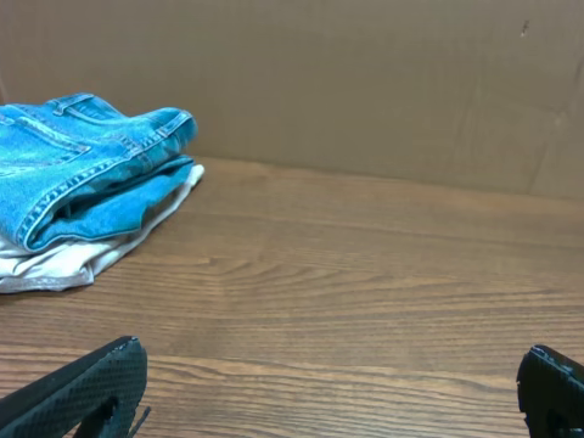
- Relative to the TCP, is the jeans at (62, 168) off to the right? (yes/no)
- no
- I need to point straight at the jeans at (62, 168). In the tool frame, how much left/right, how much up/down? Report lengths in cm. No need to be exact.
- The gripper should go 25cm left and 4cm down.
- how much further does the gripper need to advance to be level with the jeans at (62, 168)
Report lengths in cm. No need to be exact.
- Estimated 26cm.
